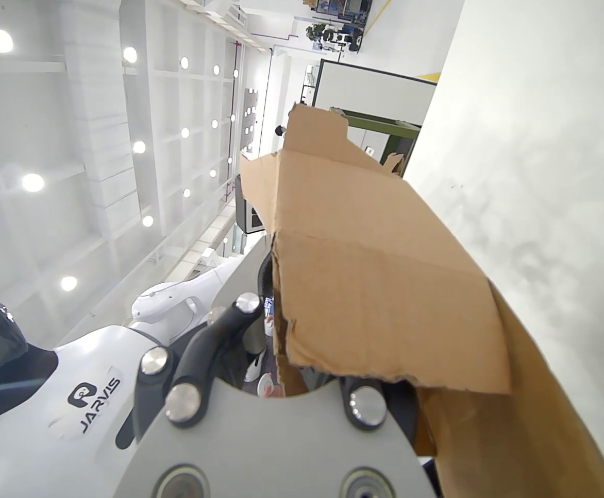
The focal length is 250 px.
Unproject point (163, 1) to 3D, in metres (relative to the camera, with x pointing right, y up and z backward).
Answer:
(-2.550, 4.572, -3.726)

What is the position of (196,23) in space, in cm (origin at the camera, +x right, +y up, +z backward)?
(-234.2, 501.6, -470.8)

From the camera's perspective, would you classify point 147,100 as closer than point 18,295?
No

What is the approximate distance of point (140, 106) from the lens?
4079 millimetres

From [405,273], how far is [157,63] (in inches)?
239.77

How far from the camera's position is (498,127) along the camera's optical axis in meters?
0.293

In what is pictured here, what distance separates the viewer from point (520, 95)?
0.854ft

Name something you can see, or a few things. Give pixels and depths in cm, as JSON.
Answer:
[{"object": "cardboard", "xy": [376, 290], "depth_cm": 8.1}]

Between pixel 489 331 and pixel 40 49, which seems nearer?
pixel 489 331

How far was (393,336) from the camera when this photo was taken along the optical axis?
0.243 feet

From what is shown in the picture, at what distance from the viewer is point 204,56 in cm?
525.2

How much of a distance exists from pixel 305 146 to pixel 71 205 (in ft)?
16.920

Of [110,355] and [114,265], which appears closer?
[110,355]

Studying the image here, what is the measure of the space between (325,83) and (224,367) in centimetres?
175.7

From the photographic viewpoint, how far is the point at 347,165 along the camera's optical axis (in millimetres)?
128

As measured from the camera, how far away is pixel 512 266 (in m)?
0.256

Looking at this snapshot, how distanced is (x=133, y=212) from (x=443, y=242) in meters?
5.592

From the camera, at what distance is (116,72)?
3479mm
